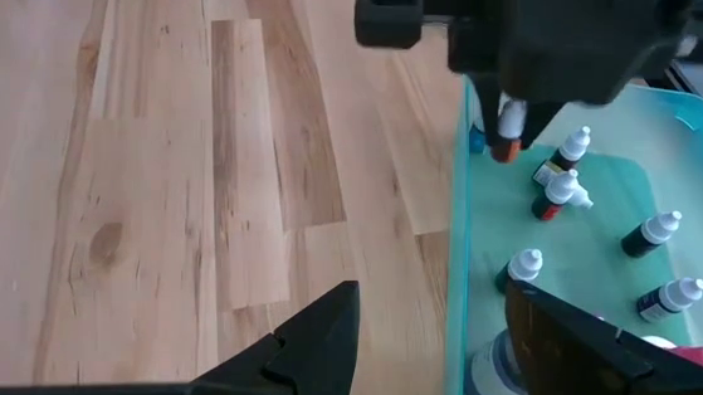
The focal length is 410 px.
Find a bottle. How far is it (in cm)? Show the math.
Position in the image: (653, 232)
Edges: (623, 250), (680, 216)
Size in the image = sqrt((680 - 623)**2 + (250 - 216)**2) = 66 px
Physical size ~ 4.5 cm
Depth = focal length * physical size / size in the image = 410 * 4.5 / 66 = 28.0 cm
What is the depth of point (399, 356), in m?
0.248
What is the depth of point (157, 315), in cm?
24.1
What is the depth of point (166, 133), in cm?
30.4
